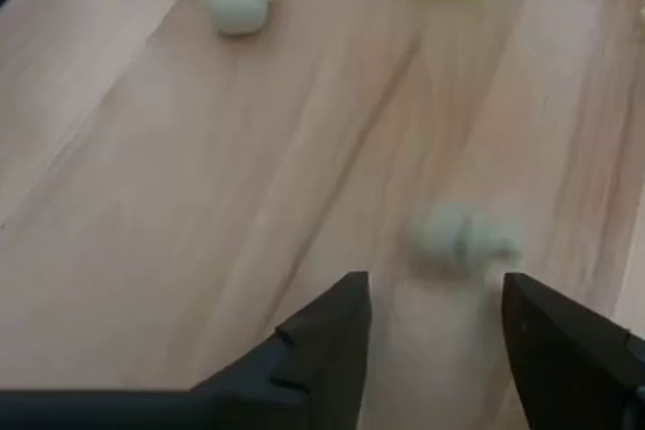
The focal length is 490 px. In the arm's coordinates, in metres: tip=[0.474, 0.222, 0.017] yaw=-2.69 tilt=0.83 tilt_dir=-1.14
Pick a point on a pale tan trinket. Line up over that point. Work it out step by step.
Pale tan trinket: at (463, 238)
Going straight down, the gripper lands at: (424, 304)
Offset right in the picture ≈ 0.010 m
Offset up in the picture ≈ 0.016 m
Picture right, in the arm's axes = (cos(yaw), sin(yaw)) = (cos(-2.69), sin(-2.69)) = (-0.900, -0.436)
Picture up, in the arm's axes = (-sin(yaw), cos(yaw)) = (0.436, -0.900)
Move = offset right × picture right + offset up × picture up = 0.010 × (-0.900, -0.436) + 0.016 × (0.436, -0.900) = (-0.002, -0.019) m
Goal = tip + move = (0.474, 0.222) + (-0.002, -0.019) = (0.472, 0.203) m
Distance to move = √((-0.002)² + (-0.019)²) = 0.019 m
Lined up already (within 0.02 m)? 0.019 < 0.02, so yes
